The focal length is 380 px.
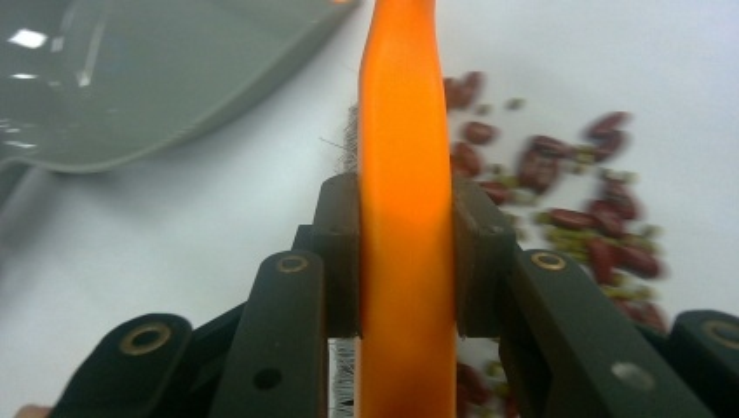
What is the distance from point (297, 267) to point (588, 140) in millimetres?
124

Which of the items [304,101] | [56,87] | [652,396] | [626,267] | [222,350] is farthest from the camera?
[56,87]

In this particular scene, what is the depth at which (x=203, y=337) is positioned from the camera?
0.065 meters

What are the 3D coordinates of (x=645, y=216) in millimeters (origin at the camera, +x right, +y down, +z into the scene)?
(97, 2, 132)

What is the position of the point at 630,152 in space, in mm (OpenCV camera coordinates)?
(96, -21, 137)

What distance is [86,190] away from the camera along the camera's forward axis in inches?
7.43

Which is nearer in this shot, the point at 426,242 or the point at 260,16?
the point at 426,242

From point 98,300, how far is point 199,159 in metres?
0.080

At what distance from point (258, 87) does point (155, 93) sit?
0.227 ft

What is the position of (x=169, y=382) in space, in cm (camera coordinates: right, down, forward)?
(-2.7, 2.4, 5.2)

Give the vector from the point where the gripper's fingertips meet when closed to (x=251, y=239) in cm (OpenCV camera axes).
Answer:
(-5.9, 0.4, 5.1)

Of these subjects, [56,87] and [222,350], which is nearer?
[222,350]

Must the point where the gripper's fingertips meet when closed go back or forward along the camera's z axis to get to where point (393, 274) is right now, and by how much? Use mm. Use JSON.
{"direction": "back", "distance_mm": 32}

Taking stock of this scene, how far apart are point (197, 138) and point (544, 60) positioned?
0.516 feet

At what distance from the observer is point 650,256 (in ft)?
0.420

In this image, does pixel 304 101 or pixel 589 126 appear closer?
pixel 589 126

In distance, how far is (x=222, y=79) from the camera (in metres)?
0.182

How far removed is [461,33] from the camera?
16.1 centimetres

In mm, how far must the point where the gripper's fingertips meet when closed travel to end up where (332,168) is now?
61

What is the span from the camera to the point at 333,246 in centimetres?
7.4

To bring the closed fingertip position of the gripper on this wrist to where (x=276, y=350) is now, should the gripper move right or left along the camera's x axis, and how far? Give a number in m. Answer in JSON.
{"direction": "left", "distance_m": 0.021}

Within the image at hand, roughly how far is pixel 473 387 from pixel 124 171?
0.607ft

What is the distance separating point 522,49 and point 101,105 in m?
0.205

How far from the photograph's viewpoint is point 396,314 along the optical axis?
0.081 metres

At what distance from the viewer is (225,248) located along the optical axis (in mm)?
165

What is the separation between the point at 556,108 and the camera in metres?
0.146

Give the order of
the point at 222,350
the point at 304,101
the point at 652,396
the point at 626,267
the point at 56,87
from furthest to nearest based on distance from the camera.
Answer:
1. the point at 56,87
2. the point at 304,101
3. the point at 626,267
4. the point at 222,350
5. the point at 652,396
